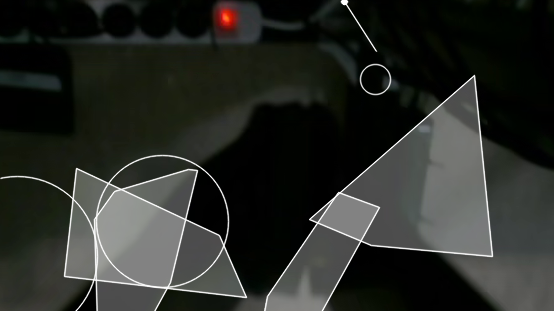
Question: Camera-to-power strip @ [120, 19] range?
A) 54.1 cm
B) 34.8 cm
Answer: A)

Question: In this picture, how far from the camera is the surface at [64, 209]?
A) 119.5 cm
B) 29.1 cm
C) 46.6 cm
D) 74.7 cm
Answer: D)

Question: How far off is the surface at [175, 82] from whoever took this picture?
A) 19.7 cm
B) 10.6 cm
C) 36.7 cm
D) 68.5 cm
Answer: D)

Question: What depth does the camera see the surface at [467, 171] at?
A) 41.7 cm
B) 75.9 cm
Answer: B)

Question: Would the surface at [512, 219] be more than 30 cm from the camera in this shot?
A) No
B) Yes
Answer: B)

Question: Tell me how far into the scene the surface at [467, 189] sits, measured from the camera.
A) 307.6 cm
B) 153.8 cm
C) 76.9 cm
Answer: C)

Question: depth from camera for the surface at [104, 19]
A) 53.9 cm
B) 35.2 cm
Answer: A)

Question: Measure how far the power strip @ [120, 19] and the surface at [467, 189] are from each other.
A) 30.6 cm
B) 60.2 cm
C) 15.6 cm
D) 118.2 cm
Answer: B)

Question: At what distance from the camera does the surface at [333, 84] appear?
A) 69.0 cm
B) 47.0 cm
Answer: A)

